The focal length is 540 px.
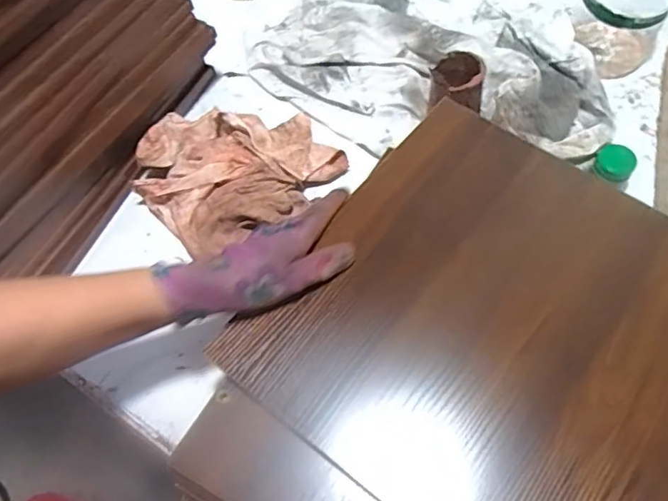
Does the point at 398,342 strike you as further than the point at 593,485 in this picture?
Yes

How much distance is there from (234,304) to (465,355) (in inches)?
7.28

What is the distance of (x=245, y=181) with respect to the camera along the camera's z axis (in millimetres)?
574

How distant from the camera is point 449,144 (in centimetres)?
51.9

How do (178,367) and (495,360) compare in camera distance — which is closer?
(495,360)

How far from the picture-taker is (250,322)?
17.81 inches

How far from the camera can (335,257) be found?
458mm

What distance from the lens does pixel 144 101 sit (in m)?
0.622

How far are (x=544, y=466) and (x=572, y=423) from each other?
3.9 centimetres

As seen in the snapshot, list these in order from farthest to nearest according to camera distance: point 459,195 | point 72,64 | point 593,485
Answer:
point 72,64, point 459,195, point 593,485

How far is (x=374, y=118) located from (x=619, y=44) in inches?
13.20

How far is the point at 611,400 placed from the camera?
38.4 centimetres

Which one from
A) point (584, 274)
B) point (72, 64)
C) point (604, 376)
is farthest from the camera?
point (72, 64)

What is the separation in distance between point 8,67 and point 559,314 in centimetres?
49.9

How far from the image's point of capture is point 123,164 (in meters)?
0.633

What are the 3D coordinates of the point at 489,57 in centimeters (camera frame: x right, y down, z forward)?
(18.4, -22.5, 63.0)

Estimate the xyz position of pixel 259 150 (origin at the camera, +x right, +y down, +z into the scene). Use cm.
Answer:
(-7.6, -10.5, 59.4)

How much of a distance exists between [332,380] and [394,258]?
12.0 centimetres

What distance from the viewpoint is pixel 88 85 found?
1.841ft

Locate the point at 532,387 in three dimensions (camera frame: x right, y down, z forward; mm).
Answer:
(153, 106, 398)

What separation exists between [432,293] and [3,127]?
0.395 meters

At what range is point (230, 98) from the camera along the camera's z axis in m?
0.728

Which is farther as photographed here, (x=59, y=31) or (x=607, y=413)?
(x=59, y=31)
